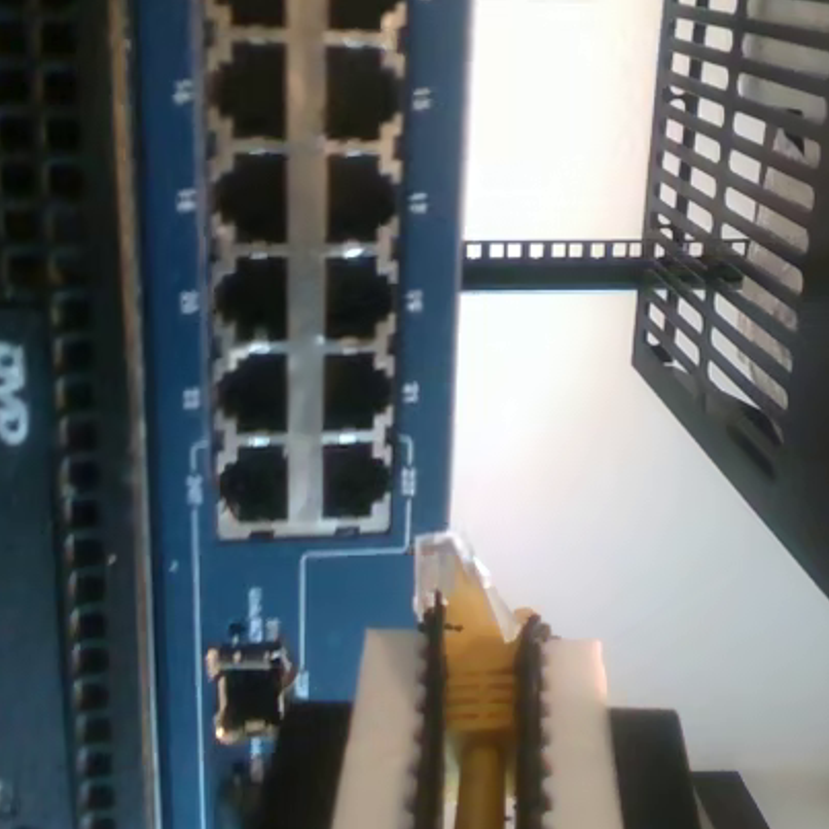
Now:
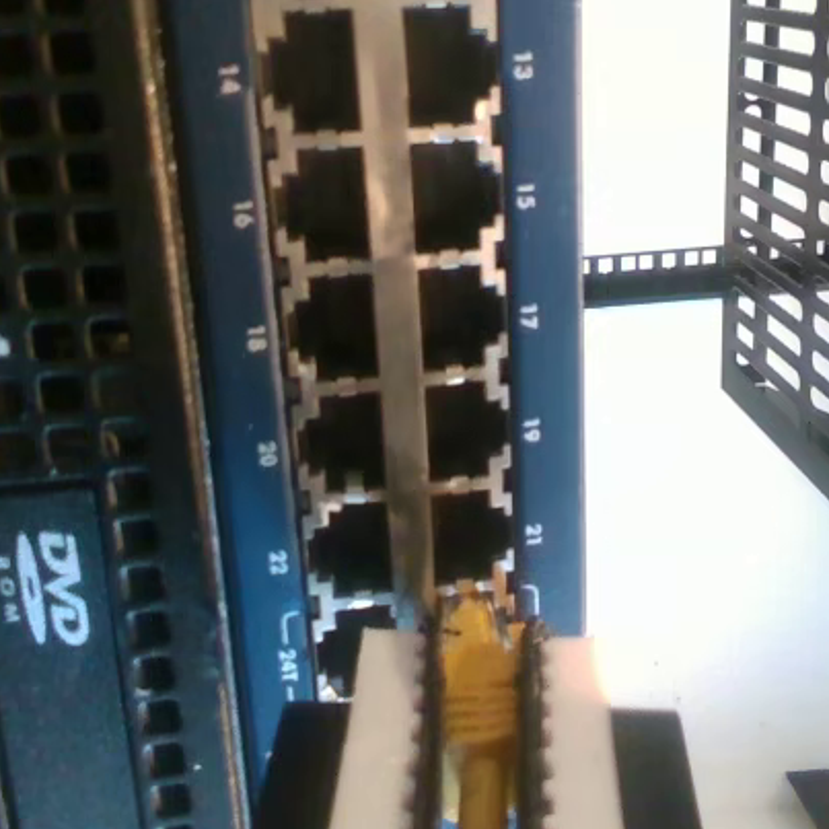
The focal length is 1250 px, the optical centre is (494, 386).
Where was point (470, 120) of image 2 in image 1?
[377, 29]
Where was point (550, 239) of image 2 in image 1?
[440, 137]
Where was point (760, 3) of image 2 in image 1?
[690, 2]
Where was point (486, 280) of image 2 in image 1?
[383, 169]
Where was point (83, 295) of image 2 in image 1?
[45, 141]
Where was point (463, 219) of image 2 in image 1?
[367, 118]
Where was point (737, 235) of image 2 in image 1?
[655, 220]
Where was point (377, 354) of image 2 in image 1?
[286, 225]
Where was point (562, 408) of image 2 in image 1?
[443, 285]
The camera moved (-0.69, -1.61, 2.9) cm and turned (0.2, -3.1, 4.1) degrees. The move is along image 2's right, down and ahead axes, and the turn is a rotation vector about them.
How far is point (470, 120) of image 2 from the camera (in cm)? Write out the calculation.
In image 1: (377, 29)
Lens distortion: small
With the camera's turn undone = (377, 29) rotated by (-0.2, 3.1, -4.1) degrees = (420, 42)
Shift in y = 42 - 120 = -78 px
Pixels from centre = 42 - 386 = -344 px
Depth = (focal length * move down - pixels from centre * move ahead) / shift = (1250 * (-1.61) - (-344) * 2.9) / (-78) = (-2012.5 - (-997.6)) / (-78) = -1014.9 / (-78) = 13.0 cm
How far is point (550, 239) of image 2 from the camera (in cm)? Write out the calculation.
In image 1: (440, 137)
Lens distortion: small
With the camera's turn undone = (440, 137) rotated by (-0.2, 3.1, -4.1) degrees = (490, 144)
Shift in y = 144 - 239 = -95 px
Pixels from centre = 144 - 386 = -242 px
Depth = (focal length * move down - pixels from centre * move ahead) / shift = (1250 * (-1.61) - (-242) * 2.9) / (-95) = (-2012.5 - (-701.8)) / (-95) = -1310.7 / (-95) = 13.8 cm
